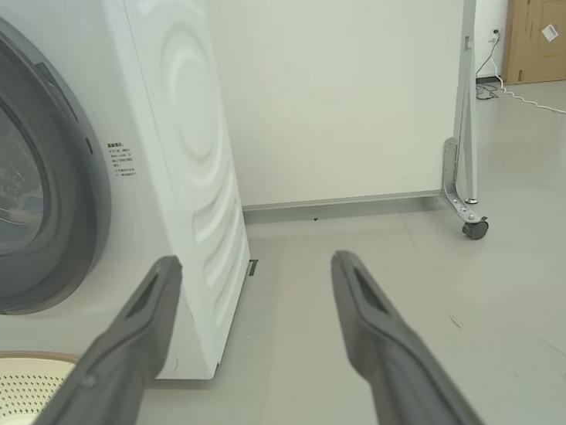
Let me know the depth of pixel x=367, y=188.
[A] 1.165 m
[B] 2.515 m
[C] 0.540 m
A
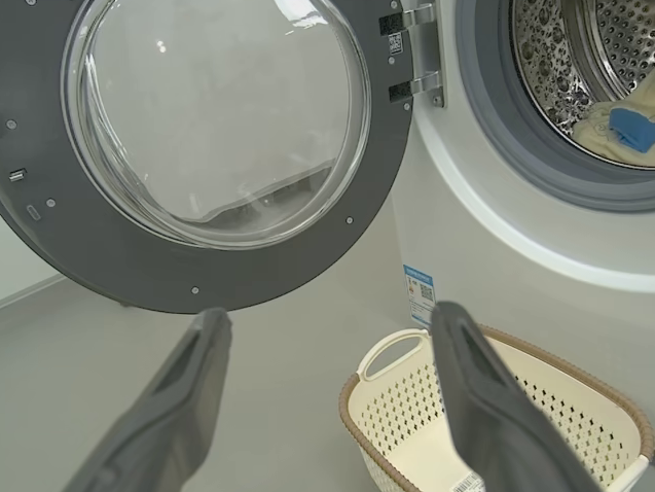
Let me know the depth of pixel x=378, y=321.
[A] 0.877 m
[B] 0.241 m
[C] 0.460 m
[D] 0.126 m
A
